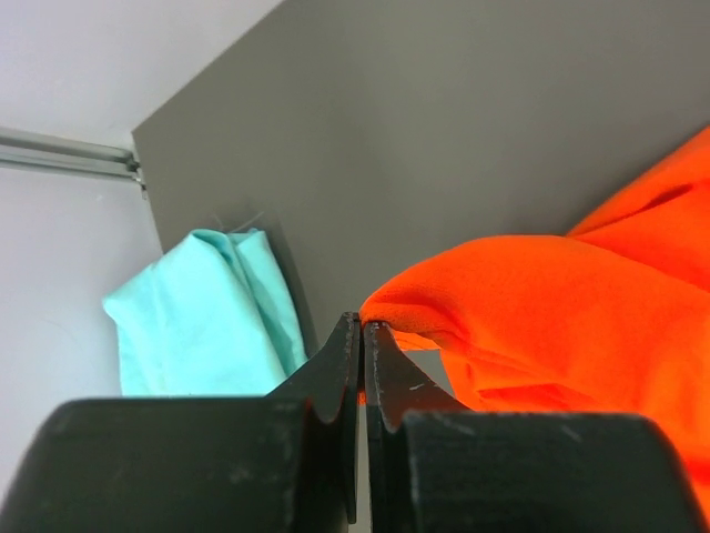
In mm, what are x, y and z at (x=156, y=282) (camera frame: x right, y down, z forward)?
(-184, 14, 390)

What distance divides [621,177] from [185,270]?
0.32m

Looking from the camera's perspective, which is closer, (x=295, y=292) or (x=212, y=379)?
(x=212, y=379)

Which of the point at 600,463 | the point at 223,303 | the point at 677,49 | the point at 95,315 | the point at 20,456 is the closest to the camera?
the point at 600,463

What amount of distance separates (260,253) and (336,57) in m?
0.17

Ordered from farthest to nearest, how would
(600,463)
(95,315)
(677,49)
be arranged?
(95,315), (677,49), (600,463)

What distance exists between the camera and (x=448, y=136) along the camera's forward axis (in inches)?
12.26

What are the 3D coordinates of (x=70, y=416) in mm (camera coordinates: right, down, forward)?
(-23, 12, 34)

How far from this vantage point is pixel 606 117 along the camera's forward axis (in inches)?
10.28

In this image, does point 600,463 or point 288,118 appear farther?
point 288,118

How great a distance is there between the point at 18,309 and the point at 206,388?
219 mm

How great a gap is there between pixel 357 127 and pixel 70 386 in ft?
1.24

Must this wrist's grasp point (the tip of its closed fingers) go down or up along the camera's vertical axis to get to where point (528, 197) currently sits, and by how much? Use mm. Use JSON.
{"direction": "up", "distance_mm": 66}

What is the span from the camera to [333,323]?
1.213ft

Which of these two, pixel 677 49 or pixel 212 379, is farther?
pixel 212 379

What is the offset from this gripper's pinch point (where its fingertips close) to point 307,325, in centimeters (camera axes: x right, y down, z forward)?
(-4.8, 3.3, 23.4)

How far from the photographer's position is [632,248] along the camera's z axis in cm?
24.3

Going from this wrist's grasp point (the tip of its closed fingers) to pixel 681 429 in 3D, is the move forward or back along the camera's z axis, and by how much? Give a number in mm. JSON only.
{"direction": "forward", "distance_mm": 76}

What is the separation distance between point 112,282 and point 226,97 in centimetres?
25.1

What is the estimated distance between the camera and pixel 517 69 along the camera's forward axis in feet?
0.94

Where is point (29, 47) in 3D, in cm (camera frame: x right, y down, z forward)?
(-26.7, -17.7, 34.6)

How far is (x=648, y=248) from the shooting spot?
24.0 cm

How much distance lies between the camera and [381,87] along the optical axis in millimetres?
336

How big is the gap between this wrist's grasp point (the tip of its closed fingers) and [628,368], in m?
0.17

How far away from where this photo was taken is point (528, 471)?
0.100 ft

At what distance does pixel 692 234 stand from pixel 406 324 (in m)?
0.18

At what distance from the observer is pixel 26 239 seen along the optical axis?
435 millimetres
